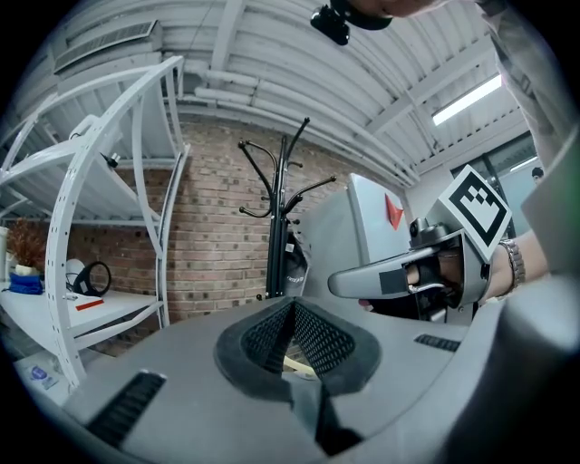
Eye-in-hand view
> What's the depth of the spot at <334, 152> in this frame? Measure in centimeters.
Its depth is about 160.9 centimeters.
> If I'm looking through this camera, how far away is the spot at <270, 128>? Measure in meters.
The camera is 1.211 meters from the spot at <270, 128>.
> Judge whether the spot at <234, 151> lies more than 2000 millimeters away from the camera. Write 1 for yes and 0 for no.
0
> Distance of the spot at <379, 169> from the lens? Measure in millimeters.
I'd estimate 1958 millimeters.
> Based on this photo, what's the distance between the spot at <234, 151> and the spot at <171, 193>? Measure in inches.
I get 23.3 inches.
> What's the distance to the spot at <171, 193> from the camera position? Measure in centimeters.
Close to 61.4 centimeters.
